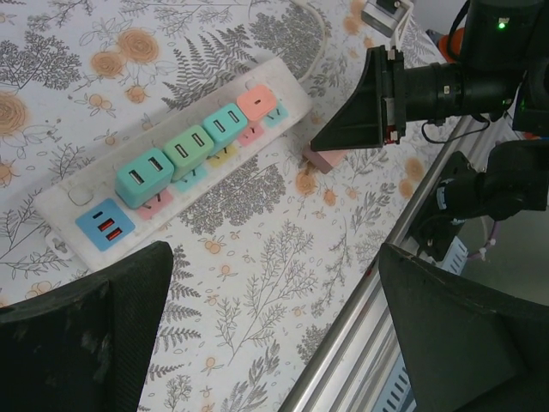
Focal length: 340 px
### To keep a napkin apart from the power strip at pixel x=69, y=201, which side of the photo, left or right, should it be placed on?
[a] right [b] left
a

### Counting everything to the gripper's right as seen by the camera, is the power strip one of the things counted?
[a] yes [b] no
b

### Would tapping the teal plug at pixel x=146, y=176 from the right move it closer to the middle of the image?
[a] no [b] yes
a

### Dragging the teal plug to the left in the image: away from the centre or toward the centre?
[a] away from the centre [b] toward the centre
a

